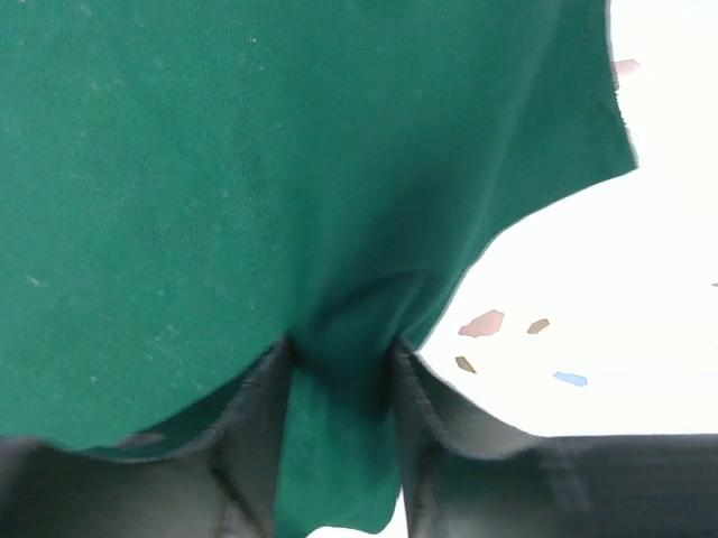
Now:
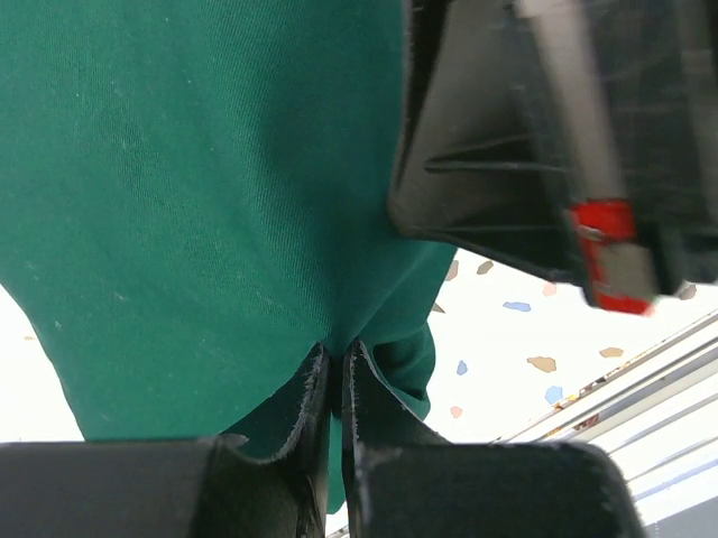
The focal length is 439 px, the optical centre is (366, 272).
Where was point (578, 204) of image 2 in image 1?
moved
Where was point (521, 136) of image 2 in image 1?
out of view
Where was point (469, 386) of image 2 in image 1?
hidden
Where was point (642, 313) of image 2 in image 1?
moved
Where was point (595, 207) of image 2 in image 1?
moved
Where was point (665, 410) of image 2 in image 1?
out of view
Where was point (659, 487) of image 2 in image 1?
out of view
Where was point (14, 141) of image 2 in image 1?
out of view
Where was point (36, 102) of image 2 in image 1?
out of view
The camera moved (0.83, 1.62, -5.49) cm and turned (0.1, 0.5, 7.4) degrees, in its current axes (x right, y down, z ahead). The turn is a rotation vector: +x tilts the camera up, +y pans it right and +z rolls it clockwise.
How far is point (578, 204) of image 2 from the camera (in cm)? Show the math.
In image 1: it moved, so can't triangulate
Depth by eye ≈ 6.3 cm
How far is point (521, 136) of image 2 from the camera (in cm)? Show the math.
In image 1: out of view, so can't triangulate
Depth by eye ≈ 9.1 cm
